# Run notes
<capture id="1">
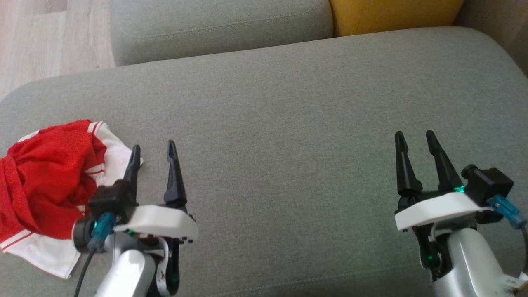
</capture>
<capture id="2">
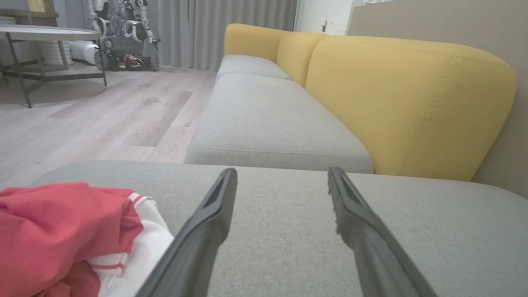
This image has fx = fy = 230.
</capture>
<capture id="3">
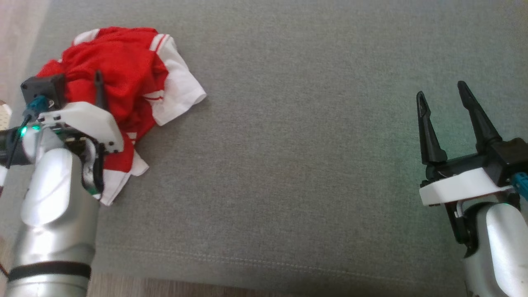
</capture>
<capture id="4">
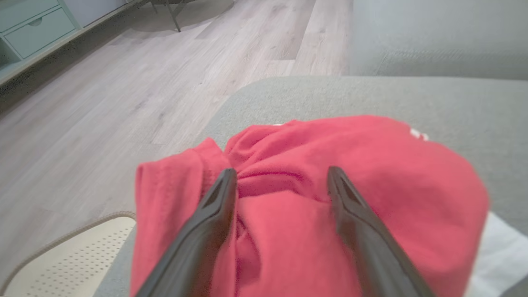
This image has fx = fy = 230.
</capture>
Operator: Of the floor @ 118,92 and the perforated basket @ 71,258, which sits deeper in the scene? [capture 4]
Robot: The floor sits farther back.
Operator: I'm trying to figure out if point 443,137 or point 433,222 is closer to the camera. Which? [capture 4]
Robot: The nearer one is point 433,222.
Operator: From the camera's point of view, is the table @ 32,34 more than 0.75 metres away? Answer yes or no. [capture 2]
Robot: yes
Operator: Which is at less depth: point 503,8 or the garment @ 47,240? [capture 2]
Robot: Going with the garment @ 47,240.
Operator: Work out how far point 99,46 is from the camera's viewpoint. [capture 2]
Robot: 2.64 metres.
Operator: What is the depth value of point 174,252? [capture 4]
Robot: Estimated at 0.07 metres.
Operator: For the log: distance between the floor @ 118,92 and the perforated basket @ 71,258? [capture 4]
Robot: Best guess: 0.95 metres.
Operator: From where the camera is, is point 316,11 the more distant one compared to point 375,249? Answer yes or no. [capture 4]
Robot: yes
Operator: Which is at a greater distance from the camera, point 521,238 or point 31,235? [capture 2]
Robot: Point 521,238 is farther.
